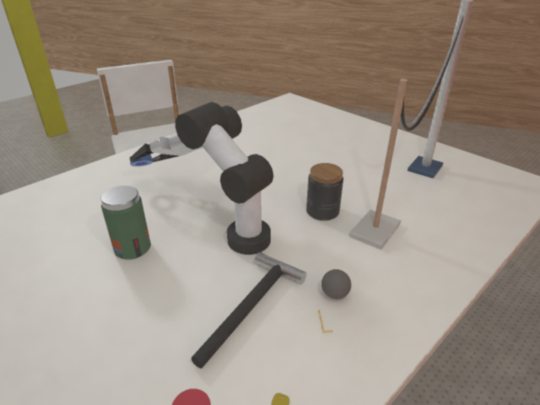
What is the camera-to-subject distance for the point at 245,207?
84.0 centimetres

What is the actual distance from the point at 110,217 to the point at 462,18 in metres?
0.909

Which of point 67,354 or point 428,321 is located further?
point 428,321

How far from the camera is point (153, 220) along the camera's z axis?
99.2 cm

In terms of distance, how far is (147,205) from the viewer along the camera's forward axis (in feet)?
3.430

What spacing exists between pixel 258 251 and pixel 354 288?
21.7 centimetres

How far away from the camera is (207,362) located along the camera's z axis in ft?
2.172

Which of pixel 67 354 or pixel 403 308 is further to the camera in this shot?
pixel 403 308

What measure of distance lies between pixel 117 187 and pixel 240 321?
38.2 cm

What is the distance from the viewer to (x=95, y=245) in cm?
91.2

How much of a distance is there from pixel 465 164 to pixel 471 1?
0.466 m

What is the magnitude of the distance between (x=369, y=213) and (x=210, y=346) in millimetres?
517

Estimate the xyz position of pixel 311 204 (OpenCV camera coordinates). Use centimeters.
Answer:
(10.0, 0.5, 97.8)

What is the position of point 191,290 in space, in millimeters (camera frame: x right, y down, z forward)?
(-156, 175, 803)

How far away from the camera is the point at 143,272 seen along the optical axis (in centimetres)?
84.4

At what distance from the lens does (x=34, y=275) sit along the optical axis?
0.834 metres

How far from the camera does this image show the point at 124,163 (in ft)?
4.038

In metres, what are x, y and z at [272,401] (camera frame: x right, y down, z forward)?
(0.004, 0.301, 0.615)

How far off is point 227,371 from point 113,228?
37.3 centimetres

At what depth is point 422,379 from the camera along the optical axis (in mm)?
1627
